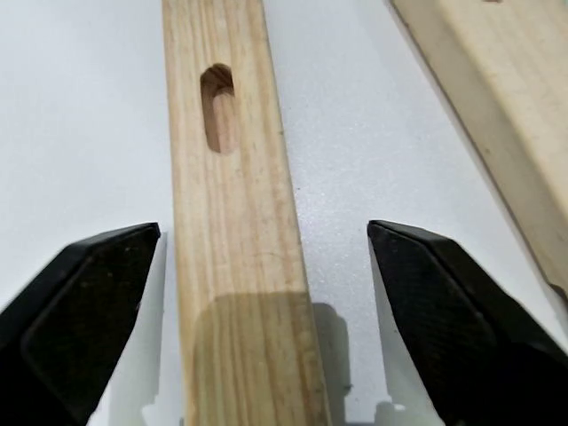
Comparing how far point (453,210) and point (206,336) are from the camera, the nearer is point (206,336).
